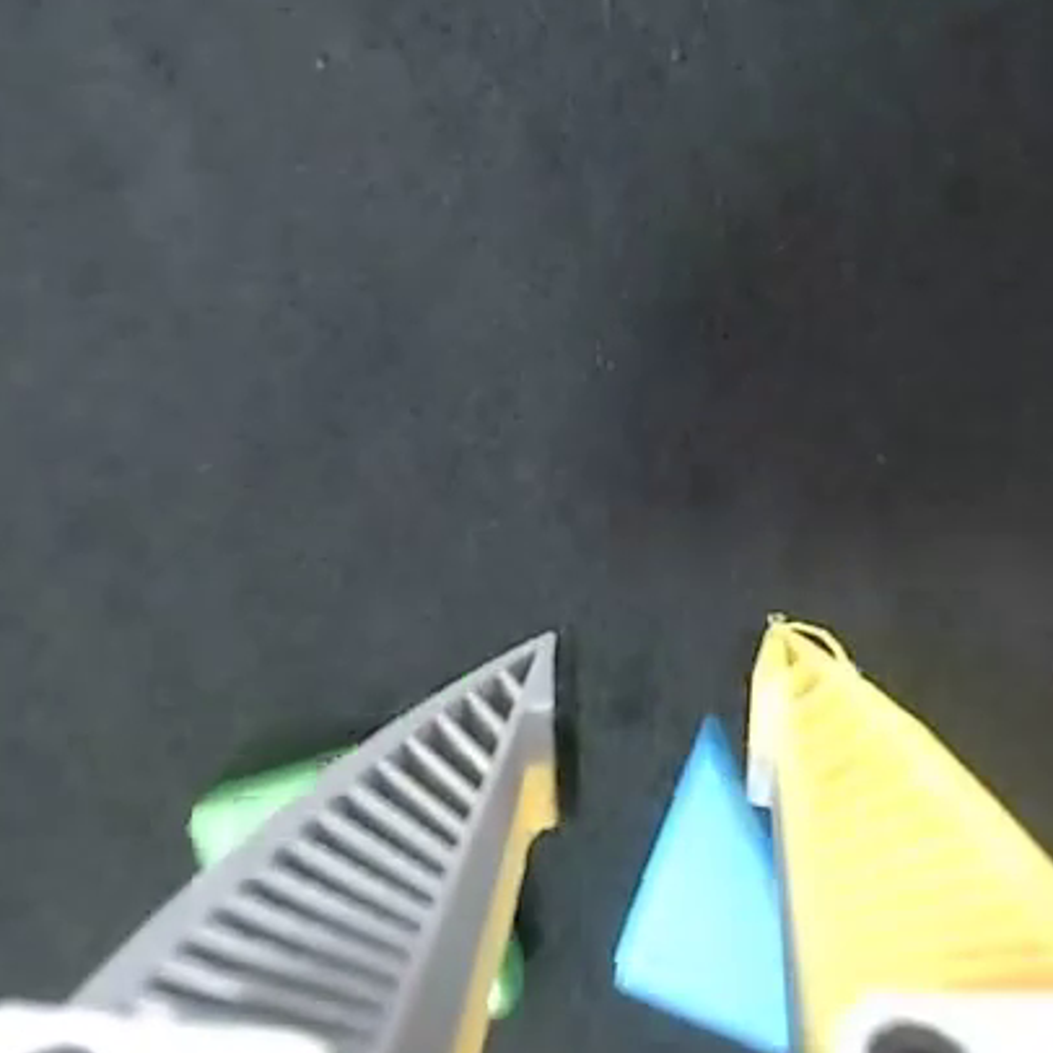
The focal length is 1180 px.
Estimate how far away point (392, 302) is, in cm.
14.0
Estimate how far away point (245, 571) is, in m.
0.149
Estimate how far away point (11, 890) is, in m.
0.161
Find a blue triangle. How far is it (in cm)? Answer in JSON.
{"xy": [704, 953], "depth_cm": 13.9}
